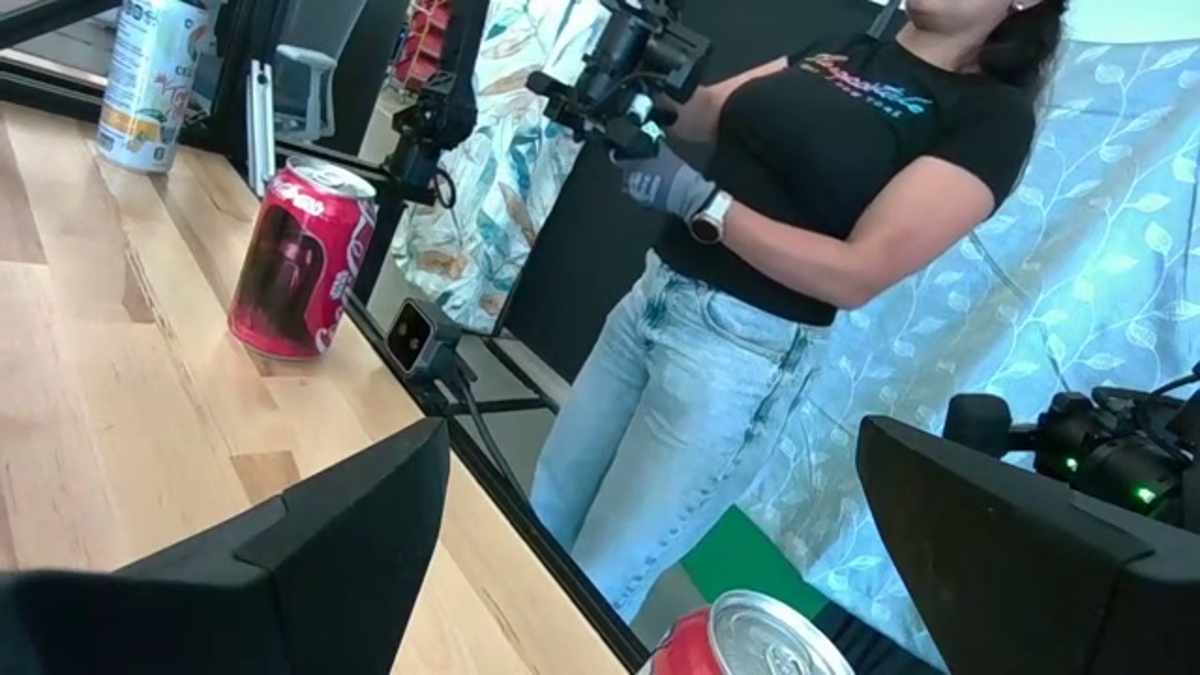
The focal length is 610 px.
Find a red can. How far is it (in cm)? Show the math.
Position in the image: (314, 227)
Endpoints: (267, 356), (336, 167)
Span in pixels = √((336 - 267)² + (356 - 167)²) = 201 px
Physical span ≈ 13.1 cm
Distance = focal length × physical span / span in pixels = 610 × 13.1 / 201 = 39.8 cm
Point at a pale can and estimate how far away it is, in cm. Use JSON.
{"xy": [152, 115], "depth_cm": 52.8}
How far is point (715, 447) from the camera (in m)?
0.797
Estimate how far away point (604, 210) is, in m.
2.266
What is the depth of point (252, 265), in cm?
38.2
